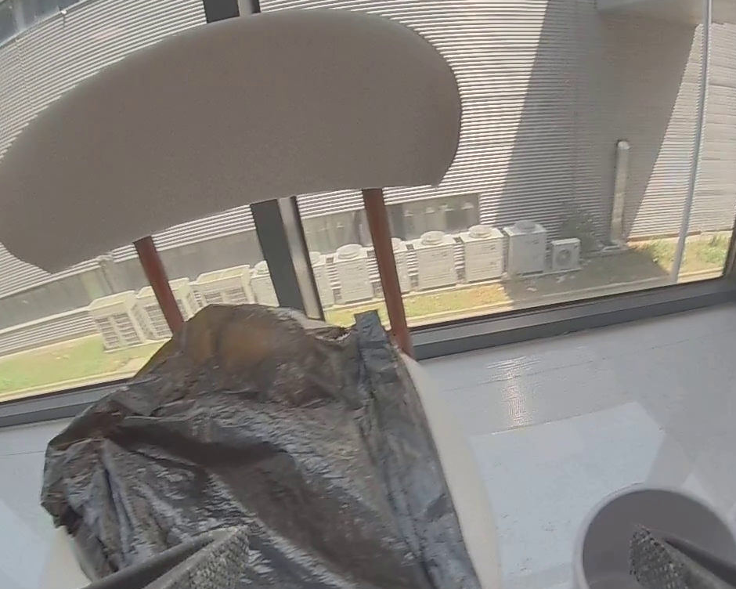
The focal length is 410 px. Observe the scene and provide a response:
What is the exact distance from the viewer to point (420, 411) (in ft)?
1.196

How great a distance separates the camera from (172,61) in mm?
335

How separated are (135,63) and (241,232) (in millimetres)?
609

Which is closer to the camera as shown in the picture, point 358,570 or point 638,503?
point 358,570

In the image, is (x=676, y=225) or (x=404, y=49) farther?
(x=676, y=225)

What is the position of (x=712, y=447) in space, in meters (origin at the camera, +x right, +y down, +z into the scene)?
(0.784, 0.340, 0.690)

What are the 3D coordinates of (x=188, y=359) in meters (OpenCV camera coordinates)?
(-0.178, 0.061, 0.387)

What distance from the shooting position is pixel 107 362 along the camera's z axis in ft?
3.698

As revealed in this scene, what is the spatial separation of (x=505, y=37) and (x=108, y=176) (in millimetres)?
879

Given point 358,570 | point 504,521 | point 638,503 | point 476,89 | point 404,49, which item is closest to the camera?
point 358,570

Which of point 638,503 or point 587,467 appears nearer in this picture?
point 638,503

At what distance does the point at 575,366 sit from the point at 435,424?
2.860 feet

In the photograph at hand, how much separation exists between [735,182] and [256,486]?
5.065 ft

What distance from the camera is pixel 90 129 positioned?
0.344 m

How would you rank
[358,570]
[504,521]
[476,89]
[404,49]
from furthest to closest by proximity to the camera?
[476,89] → [504,521] → [404,49] → [358,570]

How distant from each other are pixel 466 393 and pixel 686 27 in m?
1.190

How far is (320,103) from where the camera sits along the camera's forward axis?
1.135 feet

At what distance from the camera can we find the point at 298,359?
14.51 inches

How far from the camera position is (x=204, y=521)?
0.252 metres

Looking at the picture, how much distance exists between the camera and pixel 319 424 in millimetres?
304

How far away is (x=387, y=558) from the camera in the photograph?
0.700 feet

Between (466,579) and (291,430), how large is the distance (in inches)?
6.26

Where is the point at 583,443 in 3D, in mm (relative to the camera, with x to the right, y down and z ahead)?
(485, 335, 801)
